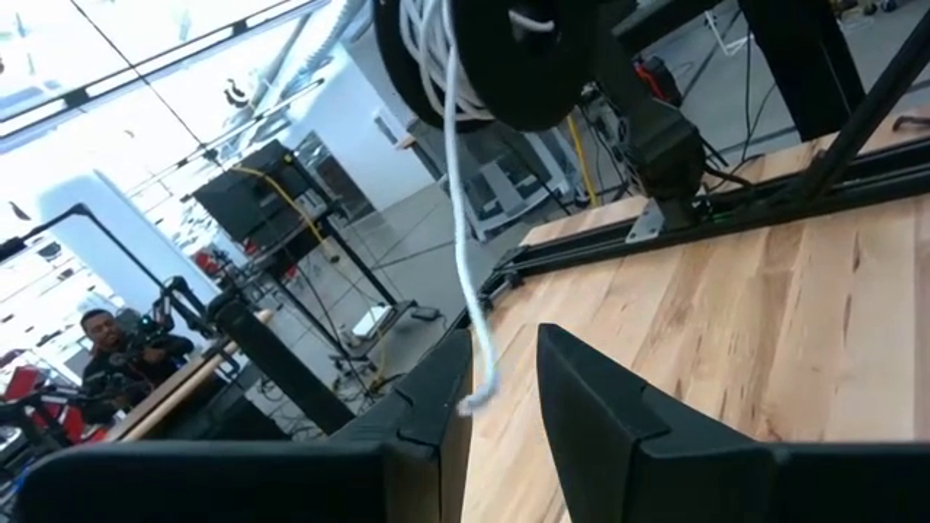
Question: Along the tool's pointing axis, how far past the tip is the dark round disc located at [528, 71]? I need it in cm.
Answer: approximately 4.5 centimeters

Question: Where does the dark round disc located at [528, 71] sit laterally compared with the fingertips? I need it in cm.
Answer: right by 0.6 centimeters

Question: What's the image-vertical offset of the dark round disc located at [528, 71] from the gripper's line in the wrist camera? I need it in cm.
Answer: up by 6.2 centimeters

